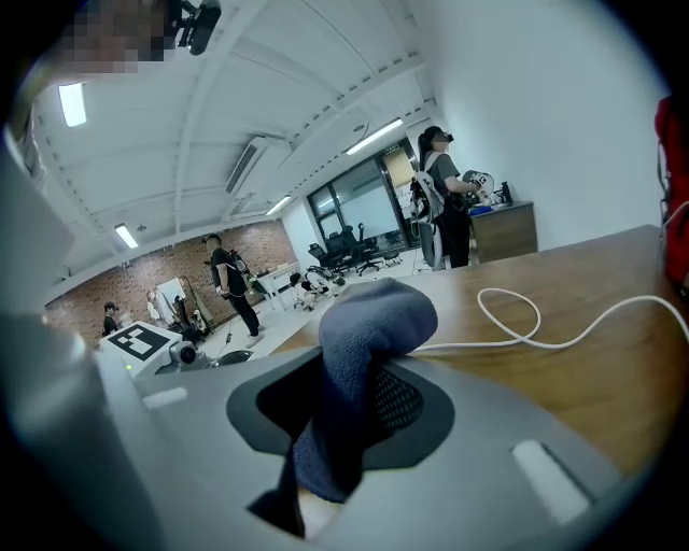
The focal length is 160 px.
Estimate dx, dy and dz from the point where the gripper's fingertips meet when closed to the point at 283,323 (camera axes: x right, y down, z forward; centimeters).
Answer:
(-100.8, 82.3, 239.3)

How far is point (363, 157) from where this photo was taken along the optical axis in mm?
3675

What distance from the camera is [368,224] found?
4.358m

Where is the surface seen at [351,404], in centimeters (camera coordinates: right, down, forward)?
(0.3, 7.3, 7.4)

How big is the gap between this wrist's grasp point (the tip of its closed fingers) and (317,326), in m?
0.277

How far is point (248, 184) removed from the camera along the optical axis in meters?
2.777

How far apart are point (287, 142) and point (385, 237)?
10.223 feet

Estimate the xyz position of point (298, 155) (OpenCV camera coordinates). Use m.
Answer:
(-0.967, -2.357, 2.886)

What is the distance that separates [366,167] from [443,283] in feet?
14.469

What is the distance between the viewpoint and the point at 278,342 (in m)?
1.948

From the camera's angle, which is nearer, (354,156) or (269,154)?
(269,154)

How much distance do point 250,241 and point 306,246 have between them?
1.829 m

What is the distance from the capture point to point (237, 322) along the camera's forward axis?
342.1 centimetres

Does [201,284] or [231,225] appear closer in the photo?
[201,284]

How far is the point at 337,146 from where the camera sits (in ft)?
10.253

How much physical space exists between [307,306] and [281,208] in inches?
168.09

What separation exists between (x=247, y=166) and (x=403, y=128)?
3.188m

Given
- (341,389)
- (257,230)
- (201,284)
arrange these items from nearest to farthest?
1. (341,389)
2. (201,284)
3. (257,230)

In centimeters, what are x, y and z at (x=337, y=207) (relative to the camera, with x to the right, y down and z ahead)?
(-24.5, -186.3, 464.8)

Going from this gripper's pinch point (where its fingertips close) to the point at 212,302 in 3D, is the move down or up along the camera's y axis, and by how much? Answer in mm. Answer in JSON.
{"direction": "down", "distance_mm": 839}

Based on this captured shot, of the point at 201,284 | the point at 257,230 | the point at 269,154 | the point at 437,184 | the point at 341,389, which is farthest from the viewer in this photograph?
the point at 257,230

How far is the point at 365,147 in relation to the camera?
329.1cm

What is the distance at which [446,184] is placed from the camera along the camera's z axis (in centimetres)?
101.9

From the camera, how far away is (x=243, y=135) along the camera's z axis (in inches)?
71.56

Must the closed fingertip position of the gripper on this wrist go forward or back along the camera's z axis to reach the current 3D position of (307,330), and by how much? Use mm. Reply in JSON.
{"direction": "forward", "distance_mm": 253}

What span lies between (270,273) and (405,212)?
3.372 meters

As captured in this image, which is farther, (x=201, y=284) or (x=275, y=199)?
(x=275, y=199)
